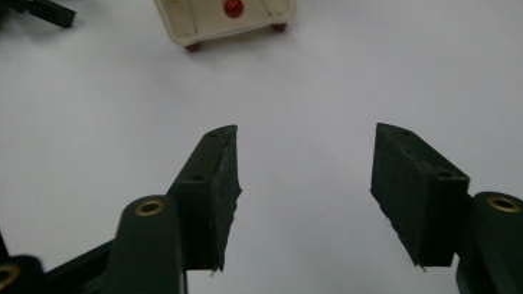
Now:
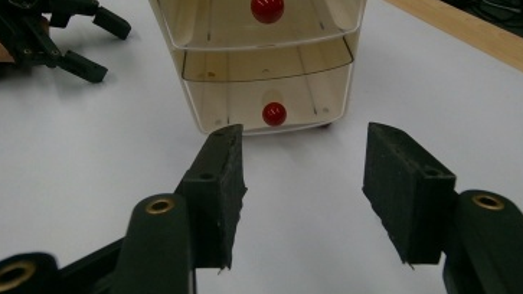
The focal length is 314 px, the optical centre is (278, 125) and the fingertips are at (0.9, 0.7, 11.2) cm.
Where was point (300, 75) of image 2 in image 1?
out of view
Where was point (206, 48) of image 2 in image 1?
out of view
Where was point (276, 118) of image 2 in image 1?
[236, 9]
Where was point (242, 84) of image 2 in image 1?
out of view
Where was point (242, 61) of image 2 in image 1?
out of view
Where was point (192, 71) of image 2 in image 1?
out of view
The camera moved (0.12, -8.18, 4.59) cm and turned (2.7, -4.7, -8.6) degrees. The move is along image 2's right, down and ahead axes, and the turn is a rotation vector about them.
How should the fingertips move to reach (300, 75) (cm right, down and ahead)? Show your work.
Match in image 1: out of view, so can't triangulate
Depth by eye ≈ 22.3 cm
Right of the camera = (x − centre x) × depth ÷ focal length = (300 − 278) × 22.3 ÷ 314 = 1.6 cm
Down from the camera = (y − centre y) × depth ÷ focal length = (75 − 125) × 22.3 ÷ 314 = -3.6 cm
Offset = (right, down, depth) − fingertips = (1.6, -3.6, 22.3) − (0.9, 0.7, 11.2) = (0.7, -4.3, 11.1) cm
Between the fingers? no
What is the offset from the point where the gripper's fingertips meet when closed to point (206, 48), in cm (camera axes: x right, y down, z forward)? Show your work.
Match in image 1: out of view, so can't triangulate
Depth by eye ≈ 19.1 cm
Right of the camera = (x − centre x) × depth ÷ focal length = (206 − 278) × 19.1 ÷ 314 = -4.4 cm
Down from the camera = (y − centre y) × depth ÷ focal length = (48 − 125) × 19.1 ÷ 314 = -4.7 cm
Offset = (right, down, depth) − fingertips = (-4.4, -4.7, 19.1) − (0.9, 0.7, 11.2) = (-5.3, -5.4, 7.9) cm
Between the fingers? no
